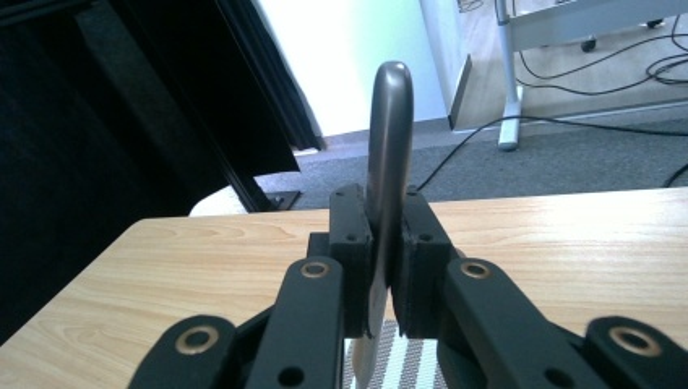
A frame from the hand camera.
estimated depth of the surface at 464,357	7.0 cm
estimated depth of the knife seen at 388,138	7.8 cm
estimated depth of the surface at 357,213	9.1 cm
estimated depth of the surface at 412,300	8.0 cm
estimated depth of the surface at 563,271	25.3 cm
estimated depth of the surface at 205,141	150.4 cm
